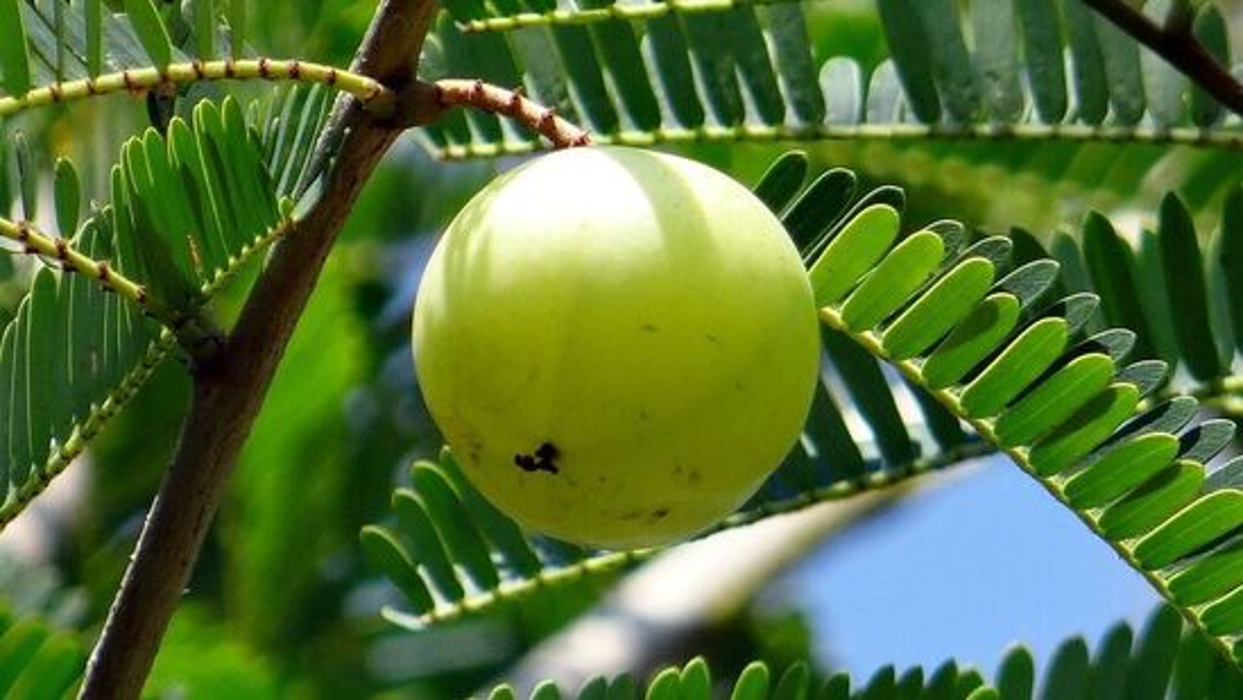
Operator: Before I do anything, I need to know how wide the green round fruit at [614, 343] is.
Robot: That'd be about 2.8 centimeters.
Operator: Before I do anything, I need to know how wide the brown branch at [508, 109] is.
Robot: That'd be about 0.2 centimeters.
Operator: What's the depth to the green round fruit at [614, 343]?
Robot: About 26.9 centimeters.
